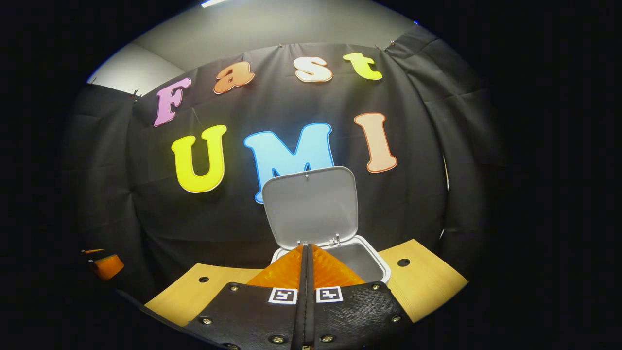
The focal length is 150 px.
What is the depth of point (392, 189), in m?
0.616
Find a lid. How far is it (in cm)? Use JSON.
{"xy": [309, 197], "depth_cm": 27.9}
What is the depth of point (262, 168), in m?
0.558
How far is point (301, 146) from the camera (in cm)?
57.0
